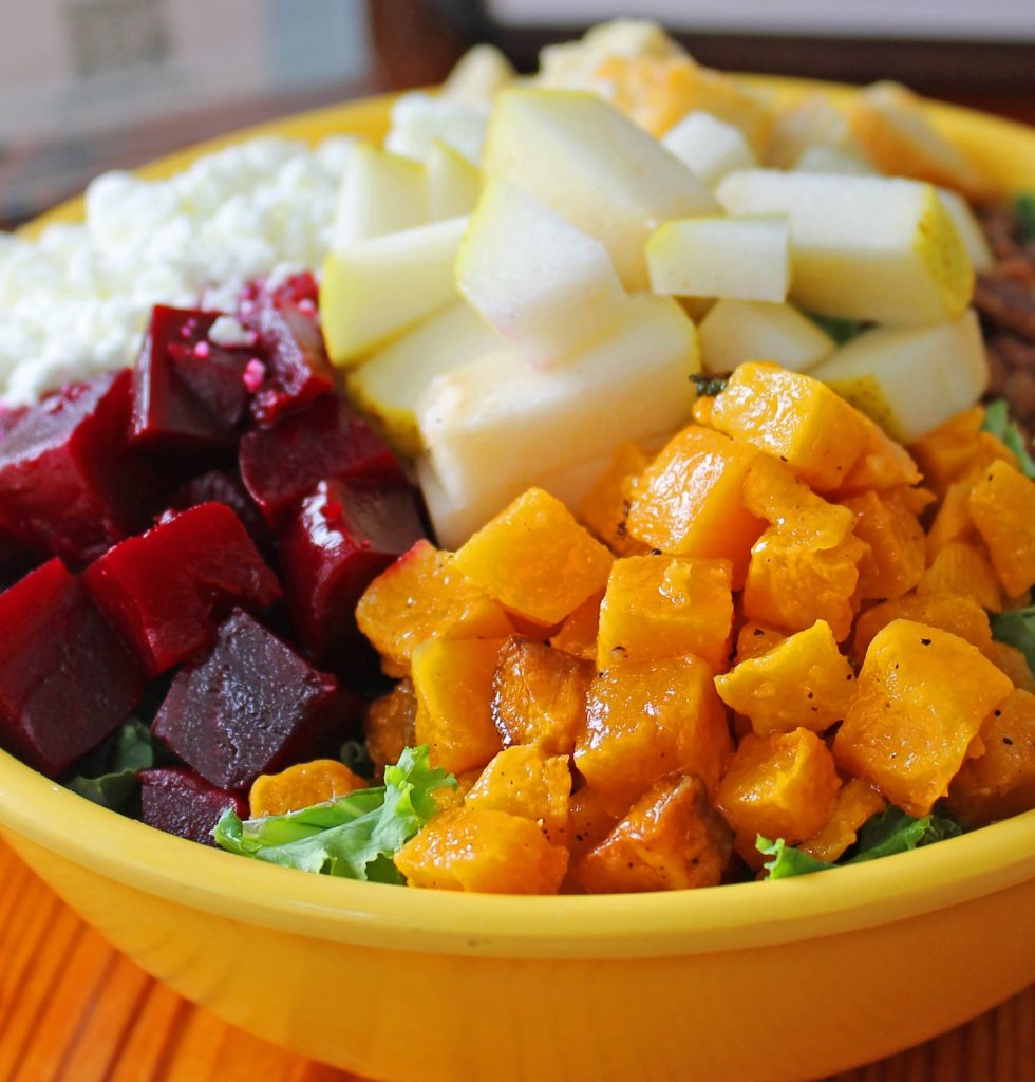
Do you know how wide the white pear chunk @ (559, 403) is in mm?
20
What does the orange squash cube @ (916, 711) measure across in mm?
21
What's the range from the camera to the beet cube @ (180, 583) in mm?
269
Estimate the distance between the camera and the orange squash cube @ (916, 711). Measure in mm.
238
How wide does the diced red beet @ (250, 708) measure in mm?
22
How wide does the hand have to open to take the beet cube @ (180, 583) in mm?
22
Find the distance between the white pear chunk @ (559, 403) and the camera. Measure in mm.
283
